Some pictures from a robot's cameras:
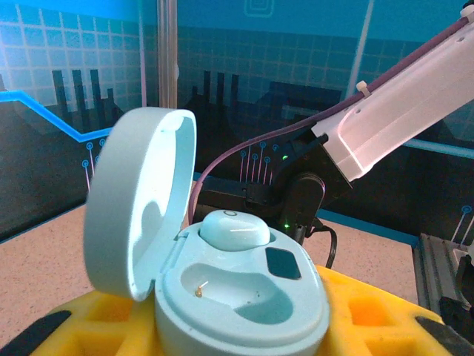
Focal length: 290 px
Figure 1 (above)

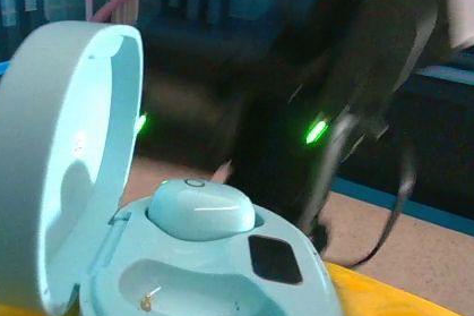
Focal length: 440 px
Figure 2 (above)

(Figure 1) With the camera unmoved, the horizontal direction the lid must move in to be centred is right.
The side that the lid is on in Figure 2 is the left.
